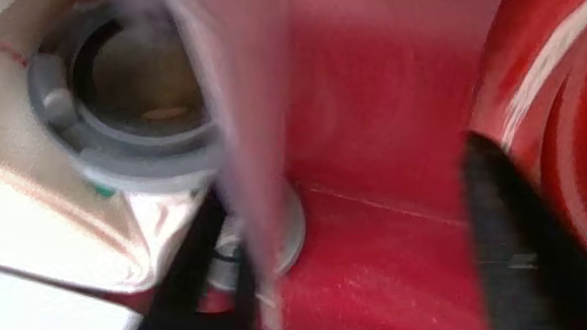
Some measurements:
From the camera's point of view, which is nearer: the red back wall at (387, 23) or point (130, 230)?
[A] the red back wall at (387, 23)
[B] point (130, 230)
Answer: A
